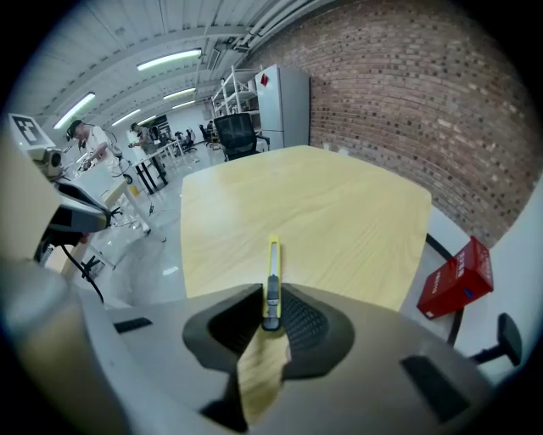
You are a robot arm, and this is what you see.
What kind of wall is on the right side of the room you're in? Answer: It is a brick wall.
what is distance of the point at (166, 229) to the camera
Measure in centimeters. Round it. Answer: 126cm
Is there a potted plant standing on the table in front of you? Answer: No, there isn't.
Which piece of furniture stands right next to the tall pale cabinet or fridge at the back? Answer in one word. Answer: Chair
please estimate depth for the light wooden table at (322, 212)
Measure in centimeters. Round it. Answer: 20cm
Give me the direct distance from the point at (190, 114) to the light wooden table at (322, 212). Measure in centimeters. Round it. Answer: 693cm
